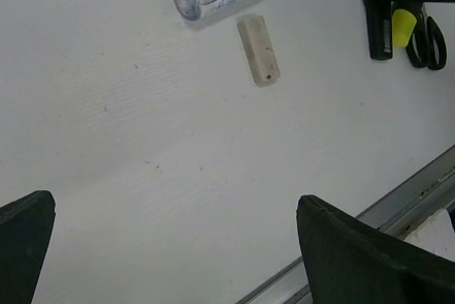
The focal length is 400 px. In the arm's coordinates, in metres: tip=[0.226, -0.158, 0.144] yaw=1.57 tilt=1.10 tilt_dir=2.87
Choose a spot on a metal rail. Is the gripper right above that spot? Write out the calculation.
Metal rail: at (396, 207)
Spot straight below the gripper: (84, 207)
Gap right in the picture ≈ 0.319 m
Gap up in the picture ≈ 0.005 m
Picture right, in the arm's axes = (cos(yaw), sin(yaw)) = (cos(1.57), sin(1.57)) = (0.001, 1.000)
Picture up, in the arm's axes = (-sin(yaw), cos(yaw)) = (-1.000, 0.001)
Move = gap right * picture right + gap up * picture up = 0.319 * (0.001, 1.000) + 0.005 * (-1.000, 0.001) = (-0.005, 0.319) m
Target = tip + move = (0.226, -0.158) + (-0.005, 0.319) = (0.221, 0.161) m
Length of the move = sqrt((-0.005)^2 + 0.319^2) = 0.319 m
Lined up (within 0.02 m)? 0.319 >= 0.02, so no
